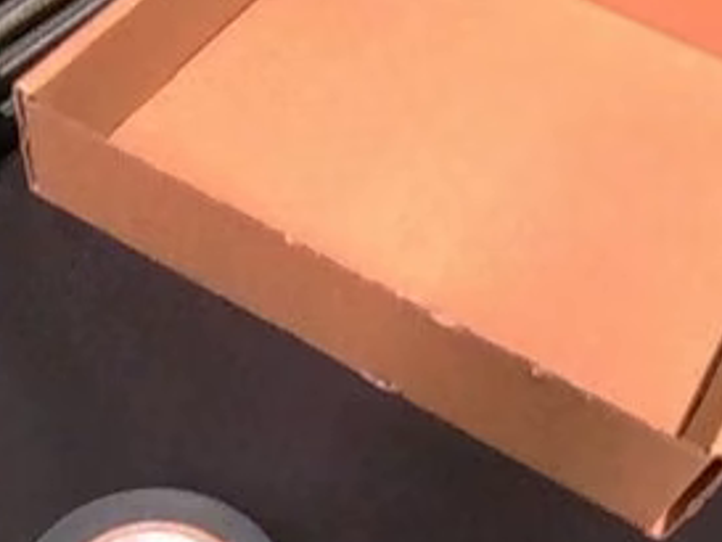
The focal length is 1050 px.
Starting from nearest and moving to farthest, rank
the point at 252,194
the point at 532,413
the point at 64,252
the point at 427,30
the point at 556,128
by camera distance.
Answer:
the point at 532,413 < the point at 64,252 < the point at 252,194 < the point at 556,128 < the point at 427,30

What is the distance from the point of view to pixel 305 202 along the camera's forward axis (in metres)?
0.312

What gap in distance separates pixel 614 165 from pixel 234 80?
0.125 m

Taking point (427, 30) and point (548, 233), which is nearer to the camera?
point (548, 233)

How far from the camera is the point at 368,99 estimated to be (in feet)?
1.132

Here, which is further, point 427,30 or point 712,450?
point 427,30

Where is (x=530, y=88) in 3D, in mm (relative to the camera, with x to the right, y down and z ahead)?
(57, -61, 360)

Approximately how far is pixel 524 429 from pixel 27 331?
0.131 metres

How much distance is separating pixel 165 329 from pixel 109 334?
0.015 m

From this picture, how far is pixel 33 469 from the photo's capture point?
246 mm

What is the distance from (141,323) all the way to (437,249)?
0.088m

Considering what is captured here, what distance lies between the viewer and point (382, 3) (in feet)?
1.244

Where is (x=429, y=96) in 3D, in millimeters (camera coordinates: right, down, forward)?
(22, -57, 350)

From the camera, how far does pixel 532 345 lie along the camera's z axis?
0.289 meters

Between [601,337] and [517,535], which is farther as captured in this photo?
[601,337]

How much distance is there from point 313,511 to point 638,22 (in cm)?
23.4

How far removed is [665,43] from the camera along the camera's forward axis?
1.268 feet

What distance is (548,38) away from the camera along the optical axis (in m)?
0.379

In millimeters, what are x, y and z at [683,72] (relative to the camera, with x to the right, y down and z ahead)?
(113, -69, 377)

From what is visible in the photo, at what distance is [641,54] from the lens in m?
0.380

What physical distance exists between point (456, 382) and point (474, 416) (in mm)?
12

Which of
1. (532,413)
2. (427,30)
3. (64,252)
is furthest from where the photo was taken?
(427,30)

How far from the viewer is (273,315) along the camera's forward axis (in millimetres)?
279
